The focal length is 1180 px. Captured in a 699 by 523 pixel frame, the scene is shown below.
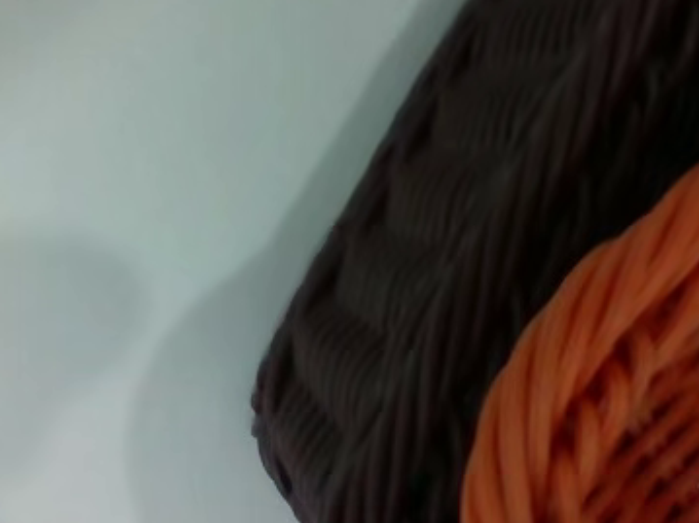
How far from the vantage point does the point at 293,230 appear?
272 mm

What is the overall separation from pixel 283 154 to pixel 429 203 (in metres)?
0.040

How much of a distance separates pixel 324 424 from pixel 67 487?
59mm

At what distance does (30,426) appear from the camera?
247 millimetres

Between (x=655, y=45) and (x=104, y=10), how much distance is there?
0.352 ft

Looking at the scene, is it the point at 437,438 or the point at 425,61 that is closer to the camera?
the point at 437,438

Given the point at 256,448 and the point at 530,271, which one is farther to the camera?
the point at 256,448

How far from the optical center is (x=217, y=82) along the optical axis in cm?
25.1

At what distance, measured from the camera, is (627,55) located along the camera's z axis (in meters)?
0.198

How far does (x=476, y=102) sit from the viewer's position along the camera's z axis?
249mm

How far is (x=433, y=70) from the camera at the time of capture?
274mm

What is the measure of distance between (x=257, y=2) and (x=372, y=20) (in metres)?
0.031

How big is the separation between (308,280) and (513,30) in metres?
0.073

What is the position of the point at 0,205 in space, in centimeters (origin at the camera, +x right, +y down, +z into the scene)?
(-6.8, -1.1, 23.1)

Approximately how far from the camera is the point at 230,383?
27.3cm

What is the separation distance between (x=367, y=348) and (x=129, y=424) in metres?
0.060

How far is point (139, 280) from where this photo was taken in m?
0.253

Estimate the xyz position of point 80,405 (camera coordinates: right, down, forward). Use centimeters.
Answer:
(-5.7, 3.0, 25.2)

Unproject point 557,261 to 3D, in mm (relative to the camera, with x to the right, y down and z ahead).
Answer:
(35, 0, 199)

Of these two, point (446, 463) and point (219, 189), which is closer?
point (446, 463)

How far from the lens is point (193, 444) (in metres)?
0.271
